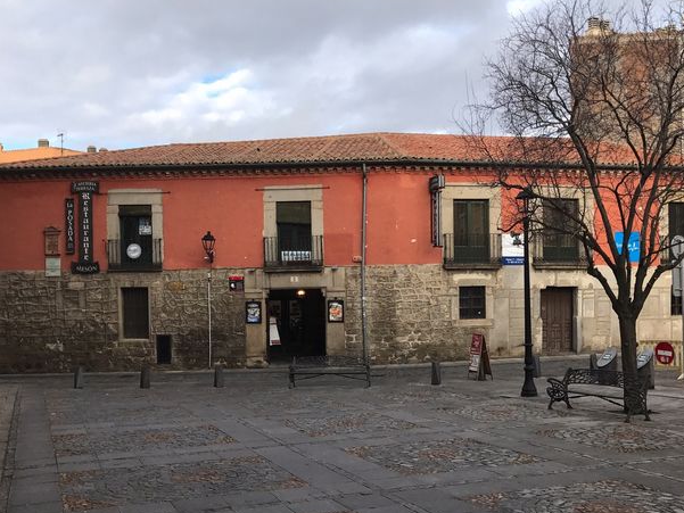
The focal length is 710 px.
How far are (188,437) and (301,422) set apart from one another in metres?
1.98

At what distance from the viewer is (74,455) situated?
358 inches

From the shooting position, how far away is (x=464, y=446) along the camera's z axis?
932 cm

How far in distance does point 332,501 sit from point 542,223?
7046 millimetres

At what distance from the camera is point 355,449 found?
922 centimetres

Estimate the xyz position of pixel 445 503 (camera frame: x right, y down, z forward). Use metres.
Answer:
(0.96, 2.29, 6.65)

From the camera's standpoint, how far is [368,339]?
23032 mm

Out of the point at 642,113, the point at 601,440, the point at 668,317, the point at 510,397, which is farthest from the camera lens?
the point at 668,317

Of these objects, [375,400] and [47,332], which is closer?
[375,400]

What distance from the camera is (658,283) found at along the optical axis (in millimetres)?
25162

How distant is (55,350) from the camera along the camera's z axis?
22868 millimetres

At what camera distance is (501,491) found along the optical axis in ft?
23.1

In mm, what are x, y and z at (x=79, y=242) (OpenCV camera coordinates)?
(-8558, -449, 23060)

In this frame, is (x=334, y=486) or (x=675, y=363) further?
(x=675, y=363)

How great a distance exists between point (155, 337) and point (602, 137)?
1545cm

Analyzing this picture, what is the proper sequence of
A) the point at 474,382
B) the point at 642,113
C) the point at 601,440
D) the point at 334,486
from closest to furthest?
the point at 334,486 < the point at 601,440 < the point at 642,113 < the point at 474,382

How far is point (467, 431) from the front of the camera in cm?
1044

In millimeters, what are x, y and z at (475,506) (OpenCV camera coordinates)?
(1214, 2282, 6532)

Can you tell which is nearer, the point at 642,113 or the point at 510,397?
the point at 642,113

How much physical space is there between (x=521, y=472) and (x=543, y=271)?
17.4 meters

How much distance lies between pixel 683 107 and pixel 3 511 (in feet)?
36.0

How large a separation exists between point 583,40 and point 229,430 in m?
8.90

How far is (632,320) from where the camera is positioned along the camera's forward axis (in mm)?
11930
